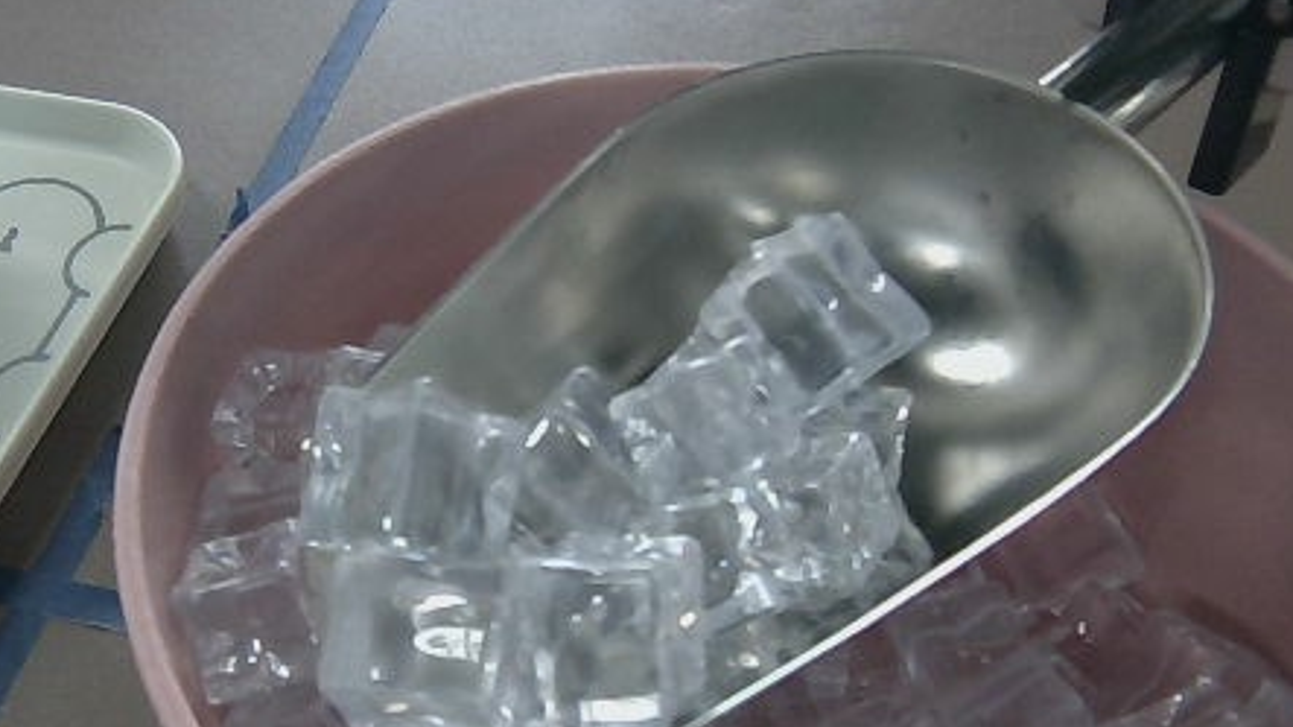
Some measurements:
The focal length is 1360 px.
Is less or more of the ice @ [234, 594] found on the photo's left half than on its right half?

more

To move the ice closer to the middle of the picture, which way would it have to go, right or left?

right

